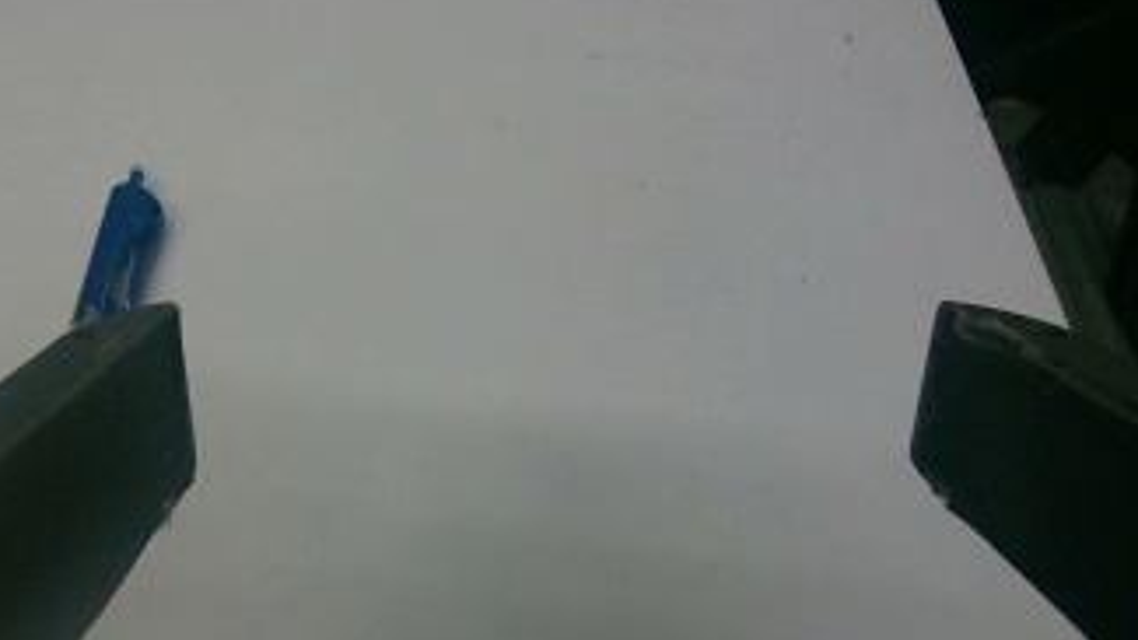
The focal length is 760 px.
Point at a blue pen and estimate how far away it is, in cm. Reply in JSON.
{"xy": [131, 229], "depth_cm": 20.7}
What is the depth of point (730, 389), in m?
0.193
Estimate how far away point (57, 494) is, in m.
0.067
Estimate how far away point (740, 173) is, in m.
0.243
